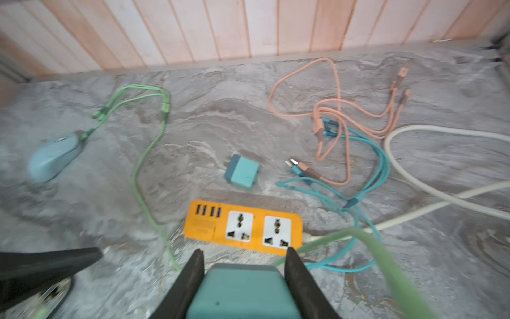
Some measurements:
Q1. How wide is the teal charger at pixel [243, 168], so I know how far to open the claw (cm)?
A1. 4.7 cm

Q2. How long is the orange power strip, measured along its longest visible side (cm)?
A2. 16.1 cm

